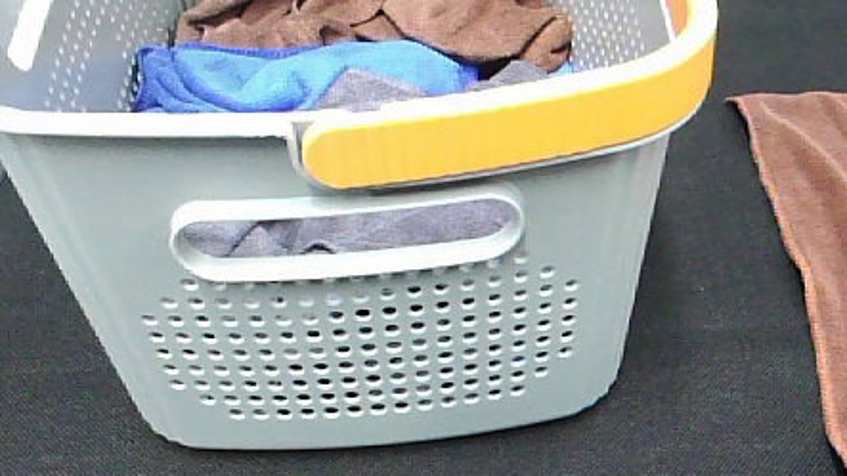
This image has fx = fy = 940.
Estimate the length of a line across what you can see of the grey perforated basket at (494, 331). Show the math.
True span ~ 22.5 cm
Edge pixels: (23, 198), (654, 198)
Apparent span = 654 - 23 = 631 px
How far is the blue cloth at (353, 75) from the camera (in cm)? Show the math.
True span ~ 18.5 cm
Edge pixels: (139, 79), (476, 73)
Apparent span = sqrt((476 - 139)**2 + (79 - 73)**2) = 337 px
Distance = focal length * true span / apparent span = 940 * 18.5 / 337 = 51.6 cm
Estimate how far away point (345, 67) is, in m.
0.514
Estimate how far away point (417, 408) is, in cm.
41.4
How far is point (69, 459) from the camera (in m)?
0.442
